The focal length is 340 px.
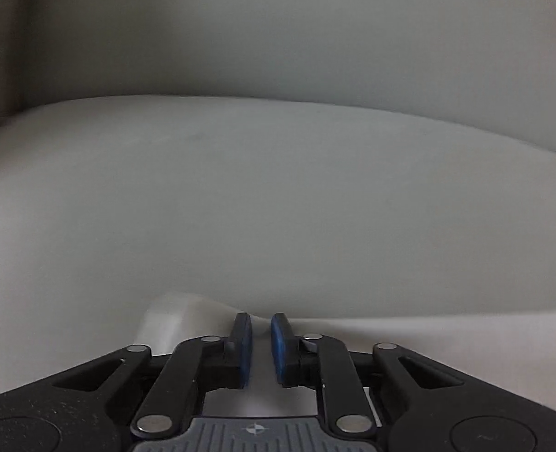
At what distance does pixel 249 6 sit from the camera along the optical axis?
1.214 feet

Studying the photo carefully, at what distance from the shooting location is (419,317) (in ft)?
0.565

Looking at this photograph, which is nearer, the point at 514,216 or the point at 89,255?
the point at 89,255

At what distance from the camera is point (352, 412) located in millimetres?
65

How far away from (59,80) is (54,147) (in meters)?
0.221

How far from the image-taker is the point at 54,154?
0.293 m

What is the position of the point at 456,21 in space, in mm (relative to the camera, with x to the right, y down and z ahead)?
(228, -261, 338)

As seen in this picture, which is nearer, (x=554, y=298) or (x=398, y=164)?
(x=554, y=298)

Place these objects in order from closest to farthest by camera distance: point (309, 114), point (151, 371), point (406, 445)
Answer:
1. point (406, 445)
2. point (151, 371)
3. point (309, 114)

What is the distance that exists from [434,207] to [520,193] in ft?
0.384

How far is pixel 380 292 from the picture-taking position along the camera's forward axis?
0.186m

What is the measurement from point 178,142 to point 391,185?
0.191m

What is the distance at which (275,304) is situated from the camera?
0.175 m

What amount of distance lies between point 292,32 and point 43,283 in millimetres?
375

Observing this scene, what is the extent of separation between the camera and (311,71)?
1.274 ft

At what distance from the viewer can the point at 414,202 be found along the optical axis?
9.82 inches

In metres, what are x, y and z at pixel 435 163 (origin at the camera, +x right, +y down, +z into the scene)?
(0.146, -0.059, 0.292)

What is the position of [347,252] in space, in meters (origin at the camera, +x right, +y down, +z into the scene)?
(0.043, 0.016, 0.208)

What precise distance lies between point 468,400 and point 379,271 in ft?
0.442

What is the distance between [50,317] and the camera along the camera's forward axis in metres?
0.154

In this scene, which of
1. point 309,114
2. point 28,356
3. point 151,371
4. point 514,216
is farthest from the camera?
point 309,114

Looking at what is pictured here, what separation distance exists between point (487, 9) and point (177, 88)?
1.413 feet

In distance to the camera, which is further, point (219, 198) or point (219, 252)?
point (219, 198)
